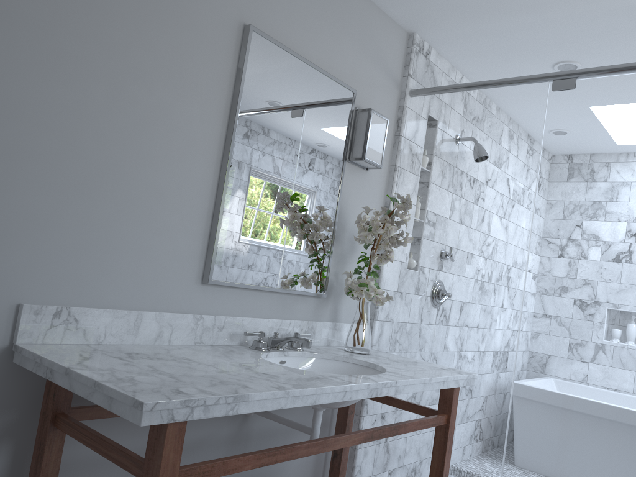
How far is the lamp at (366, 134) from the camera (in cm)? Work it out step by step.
Edges: (372, 109), (364, 168)
Physical span ≈ 28.5 cm
Apparent span = √((372 − 364)² + (168 − 109)²) = 60 px
Focal length ≈ 550 px
Distance = focal length × physical span ÷ apparent span = 550 × 28.5 ÷ 60 = 261.2 cm
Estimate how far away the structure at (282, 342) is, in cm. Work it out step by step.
Edges: (244, 335), (309, 335)
Physical span ≈ 26.0 cm
Apparent span = 309 − 244 = 65 px
Distance = focal length × physical span ÷ apparent span = 550 × 26.0 ÷ 65 = 220.0 cm
